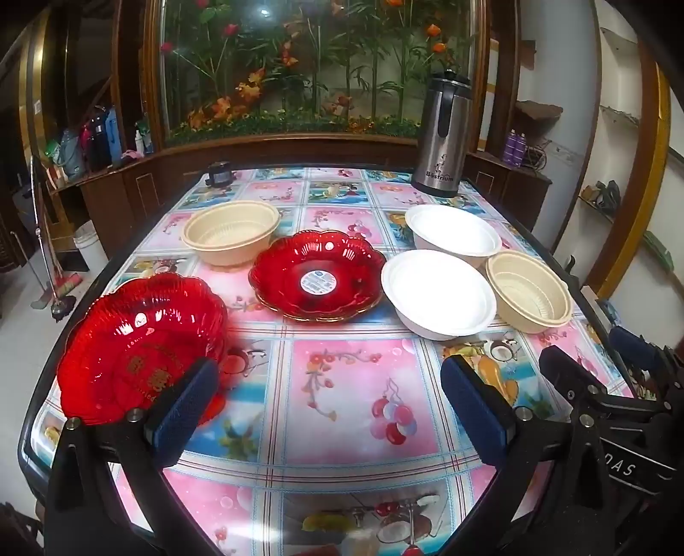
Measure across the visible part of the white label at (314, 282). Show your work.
Real size ≈ 4.4 cm
Opposite edges: (300, 282), (336, 282)
Size in pixels = 336 - 300 = 36 px
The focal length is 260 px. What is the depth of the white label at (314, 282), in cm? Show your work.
Depth = focal length * real size / size in pixels = 260 * 4.4 / 36 = 31.8 cm
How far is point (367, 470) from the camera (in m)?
0.161
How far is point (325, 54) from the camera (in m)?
0.970
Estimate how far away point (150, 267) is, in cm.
34.2
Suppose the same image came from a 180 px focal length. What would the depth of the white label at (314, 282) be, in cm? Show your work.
Depth = focal length * real size / size in pixels = 180 * 4.4 / 36 = 22.0 cm
